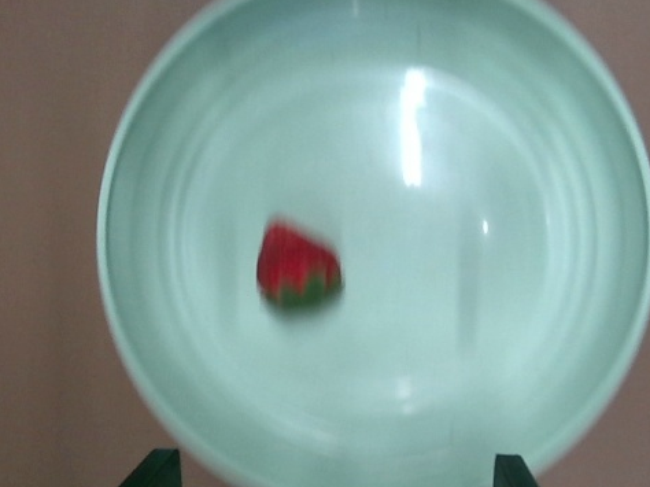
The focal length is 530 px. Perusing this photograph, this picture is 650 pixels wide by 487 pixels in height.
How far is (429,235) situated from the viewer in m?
0.204

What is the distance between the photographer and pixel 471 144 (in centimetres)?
20.2

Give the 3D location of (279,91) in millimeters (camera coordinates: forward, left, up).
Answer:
(209, 17, 58)

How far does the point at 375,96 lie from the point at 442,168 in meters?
0.037

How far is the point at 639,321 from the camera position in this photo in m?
0.177

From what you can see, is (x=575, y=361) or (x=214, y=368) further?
(x=214, y=368)

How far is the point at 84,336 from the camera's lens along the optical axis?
230 mm

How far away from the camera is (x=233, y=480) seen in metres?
0.221

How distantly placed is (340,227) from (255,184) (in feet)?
0.121

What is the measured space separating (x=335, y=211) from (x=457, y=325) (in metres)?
0.065

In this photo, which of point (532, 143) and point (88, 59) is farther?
point (88, 59)

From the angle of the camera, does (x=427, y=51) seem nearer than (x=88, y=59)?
Yes

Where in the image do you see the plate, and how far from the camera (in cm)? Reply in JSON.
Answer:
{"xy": [587, 125], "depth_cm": 18.7}

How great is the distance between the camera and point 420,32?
19.9cm

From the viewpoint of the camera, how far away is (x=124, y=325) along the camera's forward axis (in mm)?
203

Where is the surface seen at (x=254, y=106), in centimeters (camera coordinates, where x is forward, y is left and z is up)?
(21.0, 2.6, 5.2)

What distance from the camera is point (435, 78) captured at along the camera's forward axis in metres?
0.202

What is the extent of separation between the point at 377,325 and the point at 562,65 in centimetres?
11.7
